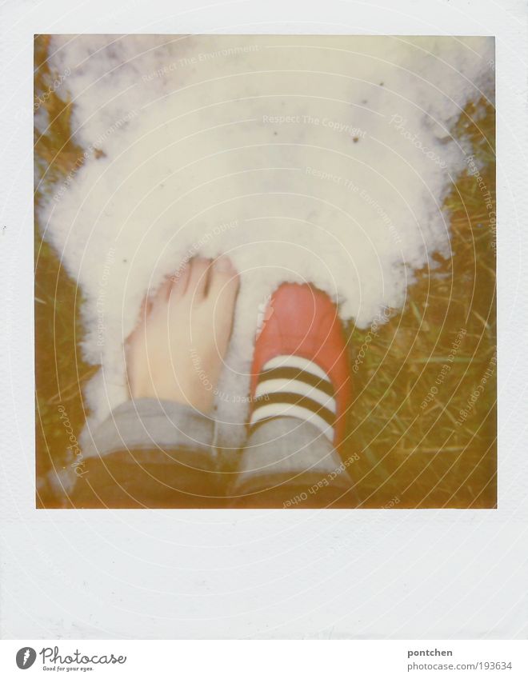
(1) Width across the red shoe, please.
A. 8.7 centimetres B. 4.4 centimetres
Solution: A.
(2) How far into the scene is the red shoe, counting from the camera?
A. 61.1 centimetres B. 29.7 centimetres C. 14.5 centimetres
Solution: A.
